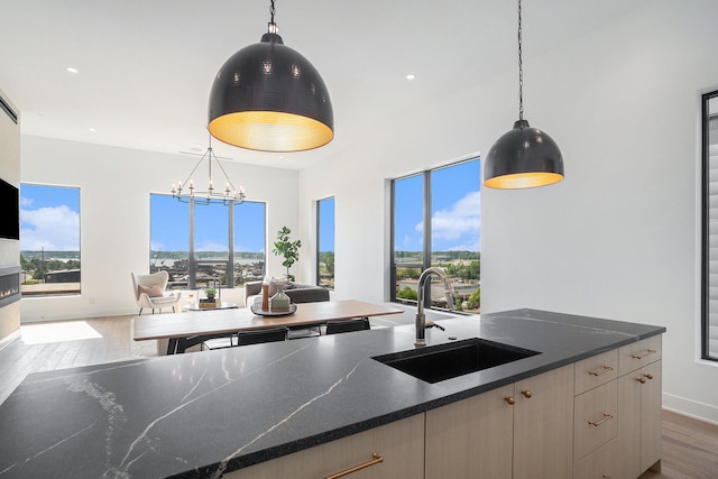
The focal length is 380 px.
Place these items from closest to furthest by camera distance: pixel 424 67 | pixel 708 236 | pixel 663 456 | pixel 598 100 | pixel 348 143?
pixel 663 456
pixel 708 236
pixel 598 100
pixel 424 67
pixel 348 143

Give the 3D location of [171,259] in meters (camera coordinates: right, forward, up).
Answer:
(-3.76, 7.62, -0.40)

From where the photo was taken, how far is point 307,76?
4.19ft

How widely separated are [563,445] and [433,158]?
13.0ft

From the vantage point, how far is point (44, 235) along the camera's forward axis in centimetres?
670

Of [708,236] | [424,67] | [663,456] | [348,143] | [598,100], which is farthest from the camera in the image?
[348,143]

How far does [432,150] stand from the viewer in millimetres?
5008

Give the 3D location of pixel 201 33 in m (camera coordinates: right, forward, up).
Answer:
(-1.39, 3.37, 1.82)

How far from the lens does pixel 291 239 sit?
877 cm

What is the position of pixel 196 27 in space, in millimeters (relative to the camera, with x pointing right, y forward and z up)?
(-1398, 3285, 1828)

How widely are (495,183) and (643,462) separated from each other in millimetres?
1684

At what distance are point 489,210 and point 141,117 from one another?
491 centimetres

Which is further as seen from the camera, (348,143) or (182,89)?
(348,143)

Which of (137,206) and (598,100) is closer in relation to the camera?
(598,100)

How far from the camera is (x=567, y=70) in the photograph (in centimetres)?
354

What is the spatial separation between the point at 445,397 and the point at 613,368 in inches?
44.4

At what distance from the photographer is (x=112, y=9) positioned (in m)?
3.04

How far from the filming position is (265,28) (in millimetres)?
3334

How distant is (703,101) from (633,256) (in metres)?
1.21

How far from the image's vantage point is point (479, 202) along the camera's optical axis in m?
4.50

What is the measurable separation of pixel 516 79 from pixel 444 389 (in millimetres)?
3810

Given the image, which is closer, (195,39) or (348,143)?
(195,39)

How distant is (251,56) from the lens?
1.24m
